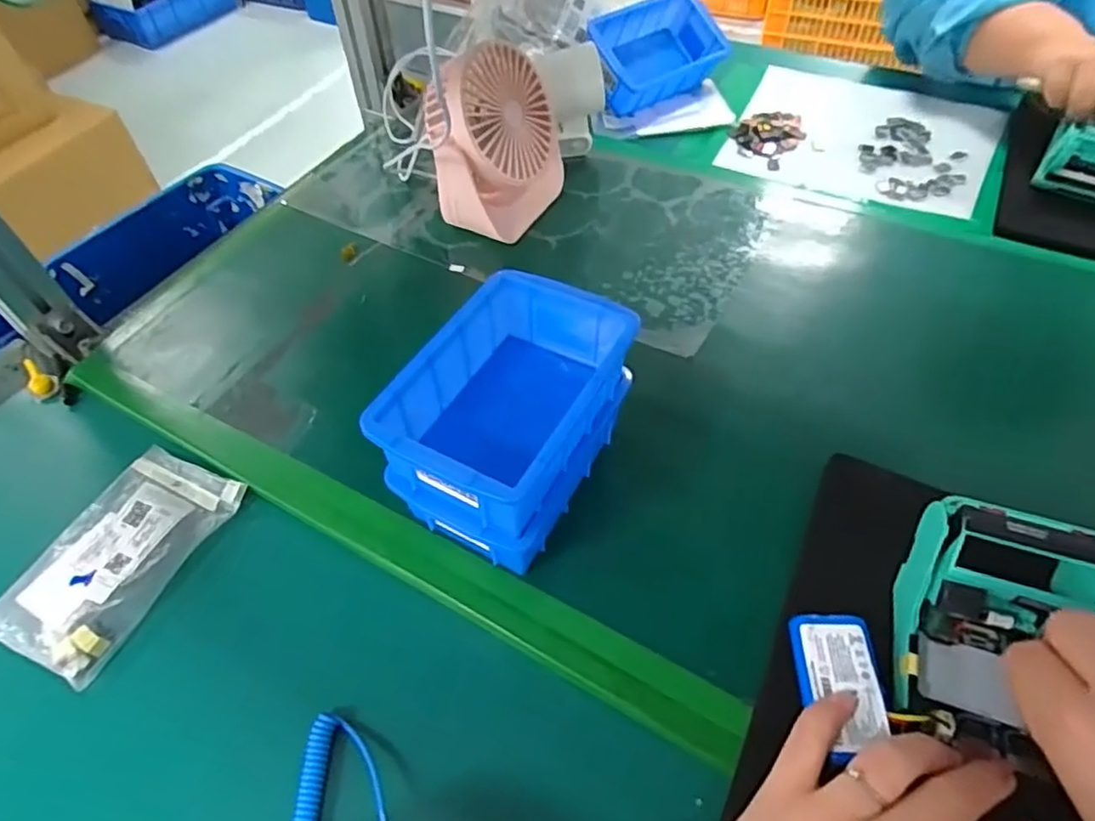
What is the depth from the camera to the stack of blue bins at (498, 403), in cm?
37.7
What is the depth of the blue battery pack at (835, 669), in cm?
29.9
